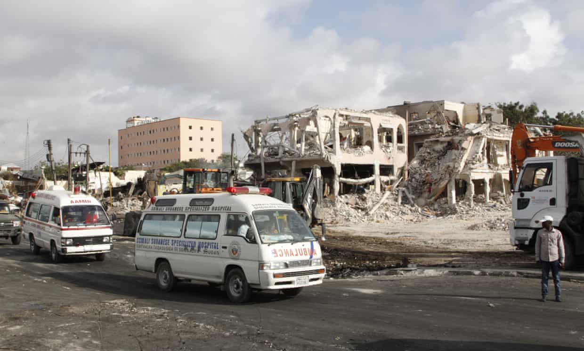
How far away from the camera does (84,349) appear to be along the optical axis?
736 centimetres

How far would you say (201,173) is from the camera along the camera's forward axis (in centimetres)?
2605

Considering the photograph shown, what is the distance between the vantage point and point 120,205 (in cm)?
4875

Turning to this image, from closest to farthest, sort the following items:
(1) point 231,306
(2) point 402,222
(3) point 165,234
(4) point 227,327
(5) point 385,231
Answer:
(4) point 227,327, (1) point 231,306, (3) point 165,234, (5) point 385,231, (2) point 402,222

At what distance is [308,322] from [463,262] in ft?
29.1

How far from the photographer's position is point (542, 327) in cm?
822

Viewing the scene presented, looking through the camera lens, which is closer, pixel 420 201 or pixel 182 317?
pixel 182 317

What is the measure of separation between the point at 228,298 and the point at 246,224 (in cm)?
183

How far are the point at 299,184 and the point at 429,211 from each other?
12.9 meters

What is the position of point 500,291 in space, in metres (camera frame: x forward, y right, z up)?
(11.62, 4.66, -2.58)

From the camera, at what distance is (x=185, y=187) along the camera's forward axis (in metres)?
26.1

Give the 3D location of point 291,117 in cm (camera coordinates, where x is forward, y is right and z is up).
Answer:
(3950, -2, 441)

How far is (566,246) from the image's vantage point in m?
14.1

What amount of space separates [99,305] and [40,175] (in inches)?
2670

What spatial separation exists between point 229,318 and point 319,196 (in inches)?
773

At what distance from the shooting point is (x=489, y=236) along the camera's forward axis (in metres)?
24.6

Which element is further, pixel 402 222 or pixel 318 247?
pixel 402 222

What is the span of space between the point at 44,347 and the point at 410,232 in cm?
2296

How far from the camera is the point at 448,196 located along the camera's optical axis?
38156 millimetres

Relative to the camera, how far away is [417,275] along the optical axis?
14.4m

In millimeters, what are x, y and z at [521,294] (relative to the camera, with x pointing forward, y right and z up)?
(11219, 4938, -2553)

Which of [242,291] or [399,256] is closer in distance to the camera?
[242,291]

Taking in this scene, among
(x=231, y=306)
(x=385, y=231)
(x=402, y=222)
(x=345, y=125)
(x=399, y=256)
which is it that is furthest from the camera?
(x=345, y=125)
